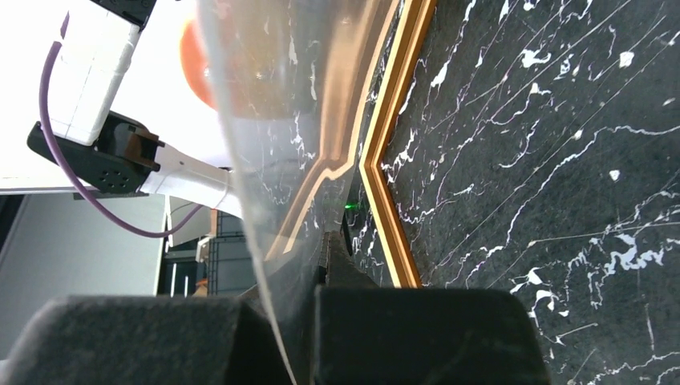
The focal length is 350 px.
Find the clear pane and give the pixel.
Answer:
(265, 120)

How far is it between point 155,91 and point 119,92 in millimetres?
69

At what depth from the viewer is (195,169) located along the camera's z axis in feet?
1.717

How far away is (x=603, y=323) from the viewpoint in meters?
0.158

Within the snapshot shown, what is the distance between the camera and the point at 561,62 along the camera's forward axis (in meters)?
0.175

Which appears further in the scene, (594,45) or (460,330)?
(594,45)

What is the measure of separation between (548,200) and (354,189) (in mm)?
375

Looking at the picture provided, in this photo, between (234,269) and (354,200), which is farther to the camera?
(234,269)

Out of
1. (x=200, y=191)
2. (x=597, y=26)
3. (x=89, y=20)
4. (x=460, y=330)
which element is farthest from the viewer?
(x=200, y=191)

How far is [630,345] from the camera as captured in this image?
0.483 feet

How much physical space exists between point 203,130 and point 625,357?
862mm

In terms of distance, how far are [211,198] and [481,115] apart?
43.7 cm

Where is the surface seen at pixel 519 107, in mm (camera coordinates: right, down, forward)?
(106, -52, 204)

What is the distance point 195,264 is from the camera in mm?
2933

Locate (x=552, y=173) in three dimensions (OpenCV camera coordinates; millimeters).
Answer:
(112, -12, 183)

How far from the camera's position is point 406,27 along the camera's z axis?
31.0cm

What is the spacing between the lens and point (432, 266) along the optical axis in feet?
1.026

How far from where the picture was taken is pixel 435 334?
0.103ft
